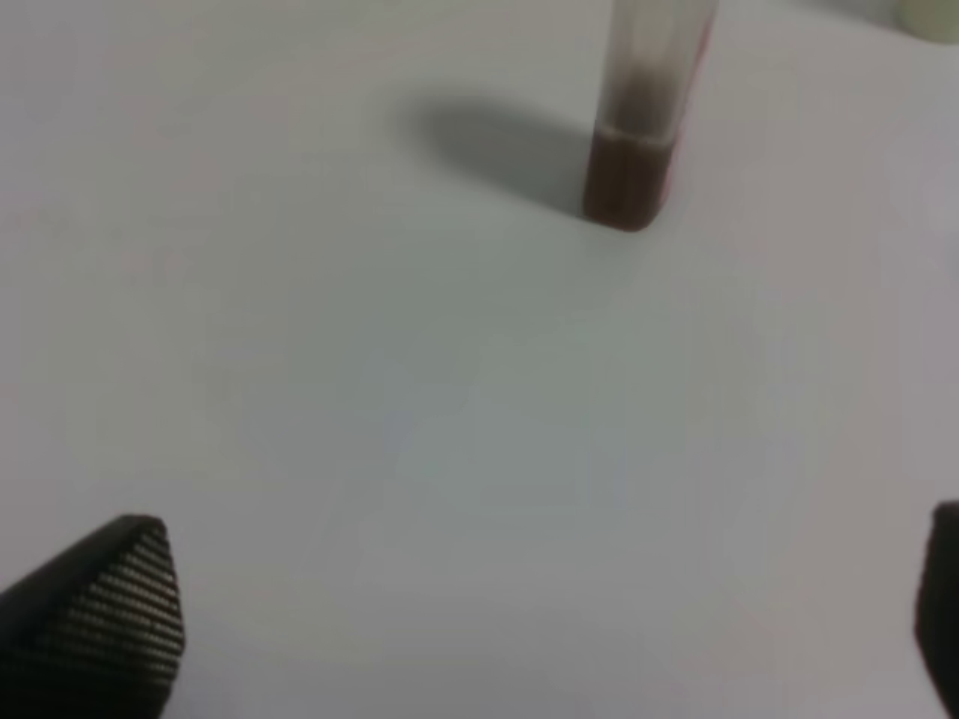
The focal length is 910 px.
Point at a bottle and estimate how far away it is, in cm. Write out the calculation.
Position in the image: (639, 137)
Edge pixels: (598, 103), (683, 117)
Apparent span = sqrt((683 - 598)**2 + (117 - 103)**2) = 86 px
Actual span ~ 3.6 cm
Depth = focal length * actual span / apparent span = 910 * 3.6 / 86 = 38.1 cm
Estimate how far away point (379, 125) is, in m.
0.48
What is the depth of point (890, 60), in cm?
54.1
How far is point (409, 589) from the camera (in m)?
0.32
